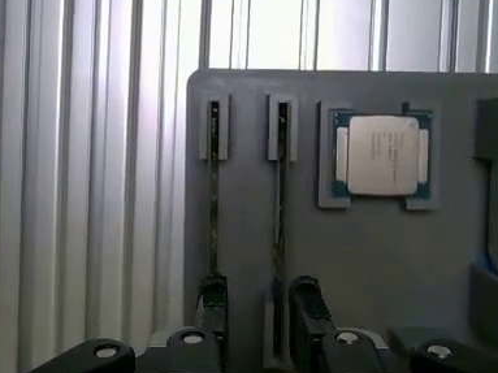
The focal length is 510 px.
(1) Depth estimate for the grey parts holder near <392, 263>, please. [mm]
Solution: 285 millimetres
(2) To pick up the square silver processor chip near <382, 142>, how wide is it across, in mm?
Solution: 38 millimetres
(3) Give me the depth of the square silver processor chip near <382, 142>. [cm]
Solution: 27.1 centimetres
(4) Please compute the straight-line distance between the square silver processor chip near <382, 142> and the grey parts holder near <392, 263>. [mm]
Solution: 70 millimetres
